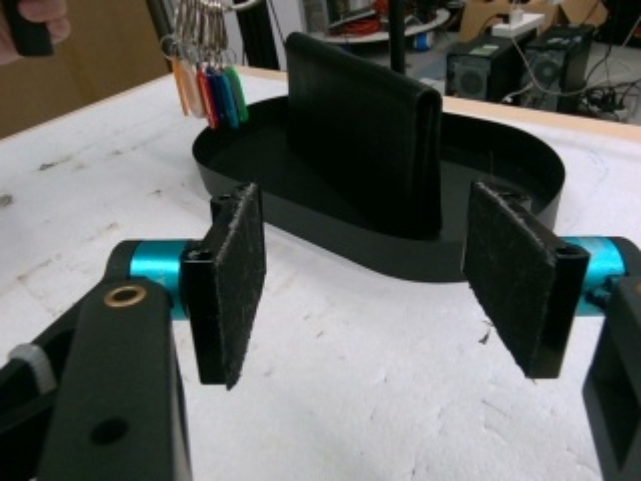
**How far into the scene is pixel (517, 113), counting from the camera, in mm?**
420 mm

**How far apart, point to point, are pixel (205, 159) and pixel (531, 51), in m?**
1.505 m

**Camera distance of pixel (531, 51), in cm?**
149.0 cm

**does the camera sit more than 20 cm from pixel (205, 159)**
yes

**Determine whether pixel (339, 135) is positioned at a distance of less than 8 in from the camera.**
no

